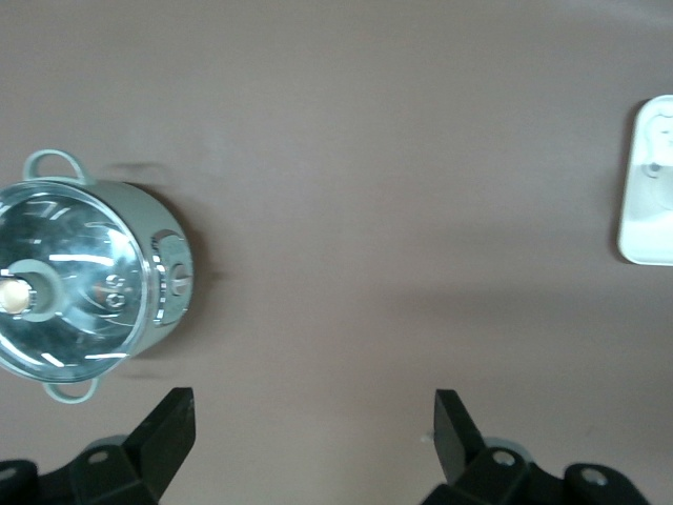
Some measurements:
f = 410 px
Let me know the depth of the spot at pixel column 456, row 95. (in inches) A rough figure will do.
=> Around 21 inches.
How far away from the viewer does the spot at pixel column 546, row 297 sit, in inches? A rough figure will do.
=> That's 23 inches.
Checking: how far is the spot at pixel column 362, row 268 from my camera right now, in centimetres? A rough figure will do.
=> Looks like 58 centimetres.
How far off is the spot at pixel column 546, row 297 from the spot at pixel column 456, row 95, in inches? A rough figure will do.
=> Roughly 12 inches.
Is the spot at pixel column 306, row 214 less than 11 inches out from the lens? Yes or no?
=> No.
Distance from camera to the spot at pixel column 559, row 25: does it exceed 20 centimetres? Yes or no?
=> Yes.
